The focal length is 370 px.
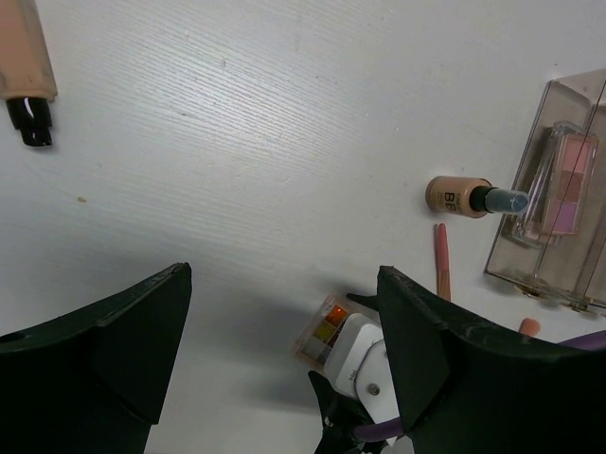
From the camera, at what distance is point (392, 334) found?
0.12 m

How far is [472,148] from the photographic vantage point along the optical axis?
383mm

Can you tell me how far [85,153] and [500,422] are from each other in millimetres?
301

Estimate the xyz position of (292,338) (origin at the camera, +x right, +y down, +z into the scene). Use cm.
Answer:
(-0.4, 10.3, 35.6)

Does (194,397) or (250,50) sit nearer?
(250,50)

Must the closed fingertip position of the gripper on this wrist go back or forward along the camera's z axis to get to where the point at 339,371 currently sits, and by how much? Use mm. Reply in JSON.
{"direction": "forward", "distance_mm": 42}

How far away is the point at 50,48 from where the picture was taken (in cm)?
25.8

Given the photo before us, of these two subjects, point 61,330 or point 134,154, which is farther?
point 134,154

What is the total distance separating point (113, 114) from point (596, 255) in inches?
22.39

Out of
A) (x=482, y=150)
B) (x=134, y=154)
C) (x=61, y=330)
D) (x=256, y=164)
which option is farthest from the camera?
(x=482, y=150)

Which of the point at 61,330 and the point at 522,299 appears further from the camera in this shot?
the point at 522,299

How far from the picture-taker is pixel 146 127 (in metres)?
0.29

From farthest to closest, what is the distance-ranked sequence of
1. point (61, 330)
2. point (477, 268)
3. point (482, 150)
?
point (477, 268) > point (482, 150) > point (61, 330)

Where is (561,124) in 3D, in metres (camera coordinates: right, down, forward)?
(0.280, -0.112, 0.386)

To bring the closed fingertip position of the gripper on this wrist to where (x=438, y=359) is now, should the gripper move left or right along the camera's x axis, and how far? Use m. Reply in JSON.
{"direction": "right", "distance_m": 0.038}

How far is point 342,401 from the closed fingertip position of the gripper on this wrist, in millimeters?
87

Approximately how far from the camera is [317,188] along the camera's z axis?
1.109 ft

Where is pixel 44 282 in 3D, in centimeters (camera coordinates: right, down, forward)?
(-19.3, 4.0, 28.2)

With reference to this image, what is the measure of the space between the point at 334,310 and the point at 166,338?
255 millimetres

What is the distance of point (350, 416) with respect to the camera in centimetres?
19.2

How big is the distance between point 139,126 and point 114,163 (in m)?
0.03

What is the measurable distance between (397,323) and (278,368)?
0.26 metres

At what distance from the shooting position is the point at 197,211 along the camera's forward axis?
0.31 meters

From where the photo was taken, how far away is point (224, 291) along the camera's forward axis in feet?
1.08

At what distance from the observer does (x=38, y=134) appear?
0.807 ft

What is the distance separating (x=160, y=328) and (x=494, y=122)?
39.6 centimetres

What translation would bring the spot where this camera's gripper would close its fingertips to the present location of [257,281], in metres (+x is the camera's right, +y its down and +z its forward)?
(-0.030, 0.029, 0.186)
